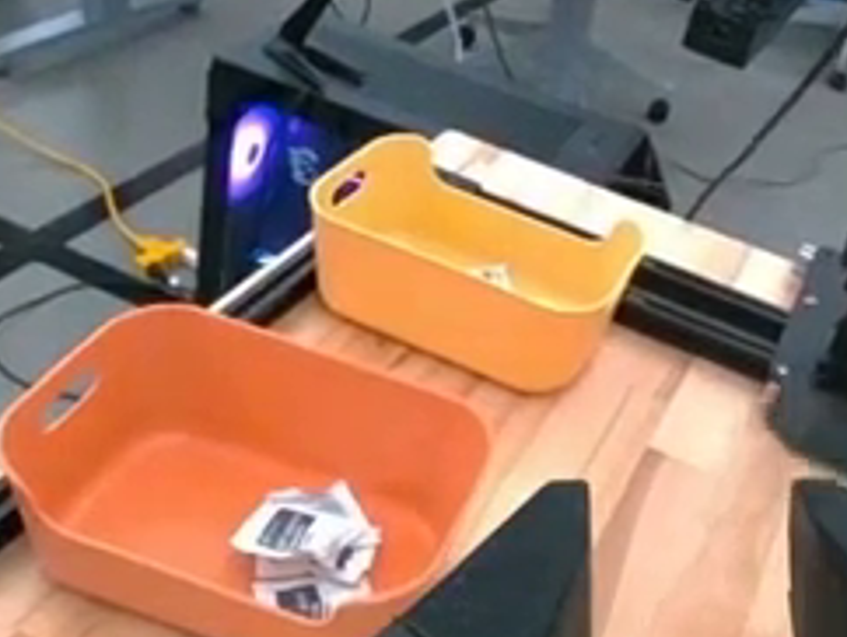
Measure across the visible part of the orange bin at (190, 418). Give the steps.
Real size ≈ 15.3 cm
Edges: (177, 624), (281, 338)
Size in the image = √((281 - 177)² + (624 - 338)²) = 304 px
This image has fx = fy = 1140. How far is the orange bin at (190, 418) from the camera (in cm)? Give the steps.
Distance = focal length × real size / size in the image = 1140 × 15.3 / 304 = 57.4 cm
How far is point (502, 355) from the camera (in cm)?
70.5
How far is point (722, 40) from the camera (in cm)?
203.4
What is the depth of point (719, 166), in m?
3.085
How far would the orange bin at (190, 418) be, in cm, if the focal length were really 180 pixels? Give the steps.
Distance = focal length × real size / size in the image = 180 × 15.3 / 304 = 9.1 cm
